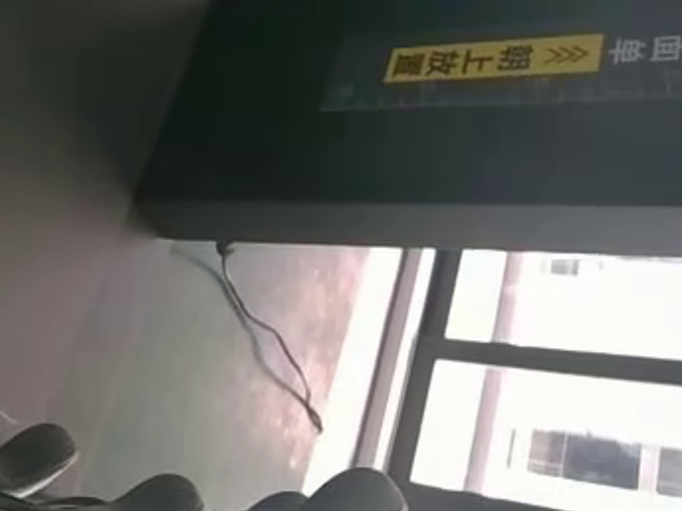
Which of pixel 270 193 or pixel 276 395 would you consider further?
pixel 276 395

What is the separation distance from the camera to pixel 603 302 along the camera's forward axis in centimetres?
354.7

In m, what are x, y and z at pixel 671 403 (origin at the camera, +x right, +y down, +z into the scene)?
(1.133, 0.524, 3.266)

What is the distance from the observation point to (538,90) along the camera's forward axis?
0.388 meters

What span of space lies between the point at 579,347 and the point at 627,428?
356 millimetres

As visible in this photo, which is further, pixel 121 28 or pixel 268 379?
pixel 268 379

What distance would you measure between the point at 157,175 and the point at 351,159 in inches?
4.03

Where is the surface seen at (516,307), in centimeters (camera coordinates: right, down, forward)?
(67.6, 21.3, 360.8)

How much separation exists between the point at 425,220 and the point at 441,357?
3.163 meters

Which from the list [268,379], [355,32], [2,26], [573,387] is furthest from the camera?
[573,387]

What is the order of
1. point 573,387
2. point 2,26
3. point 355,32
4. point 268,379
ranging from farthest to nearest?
1. point 573,387
2. point 268,379
3. point 355,32
4. point 2,26

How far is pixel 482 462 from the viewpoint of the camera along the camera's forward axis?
3278 mm

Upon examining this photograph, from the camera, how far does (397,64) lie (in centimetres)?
42.5

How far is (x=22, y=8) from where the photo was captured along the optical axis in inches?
13.65

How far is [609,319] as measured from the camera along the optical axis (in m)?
3.501

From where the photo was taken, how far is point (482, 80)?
1.318ft

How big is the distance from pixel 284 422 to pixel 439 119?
0.363 metres

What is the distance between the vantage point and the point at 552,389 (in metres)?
3.386

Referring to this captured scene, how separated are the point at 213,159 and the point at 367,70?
87mm

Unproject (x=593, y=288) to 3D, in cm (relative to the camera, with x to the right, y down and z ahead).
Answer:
(95.8, 13.2, 358.3)

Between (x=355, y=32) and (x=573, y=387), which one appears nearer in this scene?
(x=355, y=32)

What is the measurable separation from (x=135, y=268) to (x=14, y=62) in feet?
0.429

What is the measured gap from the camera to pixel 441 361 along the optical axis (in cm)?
349.7
